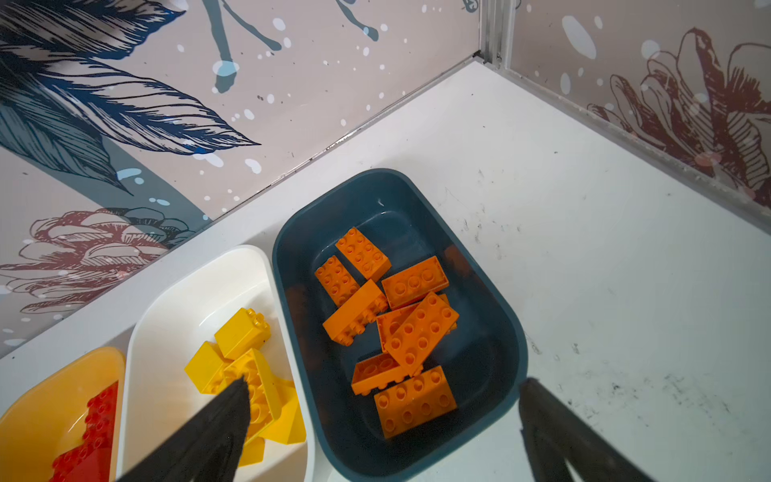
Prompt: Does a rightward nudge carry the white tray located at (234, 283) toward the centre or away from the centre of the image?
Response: toward the centre

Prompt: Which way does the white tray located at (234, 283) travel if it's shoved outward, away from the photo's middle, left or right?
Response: left

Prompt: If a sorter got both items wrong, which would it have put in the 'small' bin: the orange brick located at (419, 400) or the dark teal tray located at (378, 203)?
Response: the dark teal tray

